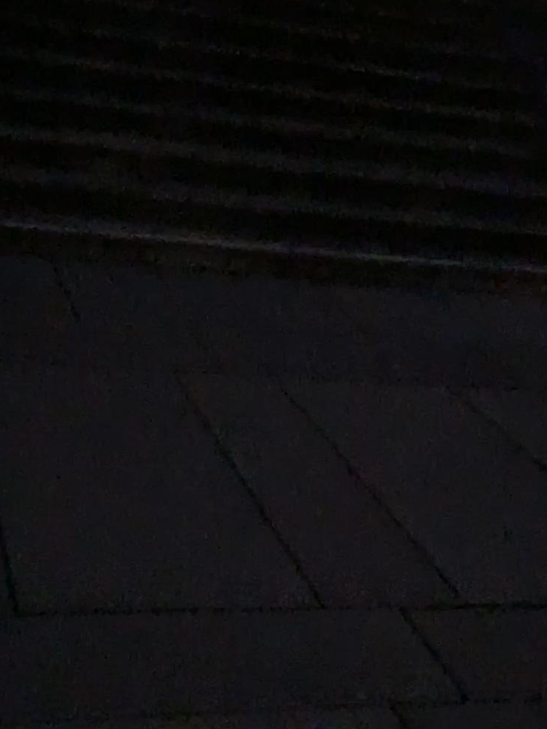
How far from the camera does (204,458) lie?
3526 millimetres

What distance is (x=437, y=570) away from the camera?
3105mm

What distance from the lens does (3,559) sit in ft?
9.05

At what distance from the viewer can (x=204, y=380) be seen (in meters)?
4.18

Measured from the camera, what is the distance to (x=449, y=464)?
150 inches

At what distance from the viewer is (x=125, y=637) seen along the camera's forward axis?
254 cm

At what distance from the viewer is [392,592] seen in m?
2.95

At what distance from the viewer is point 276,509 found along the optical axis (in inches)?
129
